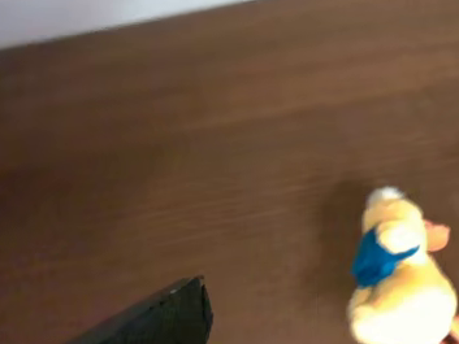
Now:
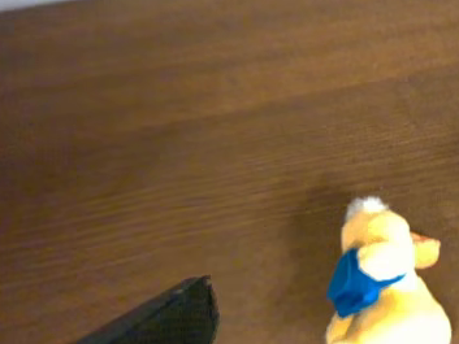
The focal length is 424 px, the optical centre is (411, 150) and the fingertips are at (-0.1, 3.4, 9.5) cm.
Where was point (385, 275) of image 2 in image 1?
[401, 248]
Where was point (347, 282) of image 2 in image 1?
[367, 258]
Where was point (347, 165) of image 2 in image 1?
[368, 163]
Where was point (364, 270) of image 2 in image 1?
[382, 243]
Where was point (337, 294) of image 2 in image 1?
[359, 268]
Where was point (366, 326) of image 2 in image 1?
[384, 292]
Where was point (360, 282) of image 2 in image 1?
[379, 256]
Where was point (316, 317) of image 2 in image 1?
[340, 290]
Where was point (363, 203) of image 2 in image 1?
[382, 192]
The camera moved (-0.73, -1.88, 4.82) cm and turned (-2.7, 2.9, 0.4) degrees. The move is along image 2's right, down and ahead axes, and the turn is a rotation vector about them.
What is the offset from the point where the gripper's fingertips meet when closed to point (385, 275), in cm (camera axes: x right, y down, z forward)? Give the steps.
Match in image 1: (401, 248)
Lens distortion: small
Corrected for the turn = (401, 248) rotated by (2.7, -2.9, -0.4) degrees = (380, 228)
Shift in y = 228 − 275 = -47 px
Pixels from centre = 228 − 150 = 78 px
Depth = (focal length × move down − pixels from centre × move ahead) / shift = (424 × (-1.88) − 78 × 4.82) / (-47) = (-797.12 − 375.96) / (-47) = -1173.08 / (-47) = 25.0 cm
Right of the camera = (x − centre x) × depth / focal length = (385 − 411) × 25.0 / 424 = -1.5 cm
Down from the camera = (y − centre y) × depth / focal length = (275 − 150) × 25.0 / 424 = 7.4 cm
Offset = (right, down, depth) − fingertips = (-1.5, 7.4, 25.0) − (-0.1, 3.4, 9.5) = (-1.4, 4.0, 15.5) cm
If I closed now, would that point be between the fingertips? no
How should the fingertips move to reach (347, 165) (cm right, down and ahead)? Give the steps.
Match in image 1: (368, 163)
Lens distortion: small
Corrected for the turn = (368, 163) rotated by (2.7, -2.9, -0.4) degrees = (346, 143)
Shift in y = 143 − 165 = -22 px
Pixels from centre = 143 − 150 = -7 px
Depth = (focal length × move down − pixels from centre × move ahead) / shift = (424 × (-1.88) − (-7) × 4.82) / (-22) = (-797.12 − (-33.74)) / (-22) = -763.38 / (-22) = 34.7 cm
Right of the camera = (x − centre x) × depth / focal length = (347 − 411) × 34.7 / 424 = -5.2 cm
Down from the camera = (y − centre y) × depth / focal length = (165 − 150) × 34.7 / 424 = 1.2 cm
Offset = (right, down, depth) − fingertips = (-5.2, 1.2, 34.7) − (-0.1, 3.4, 9.5) = (-5.1, -2.2, 25.2) cm
If I closed now, would that point be between the fingertips? no
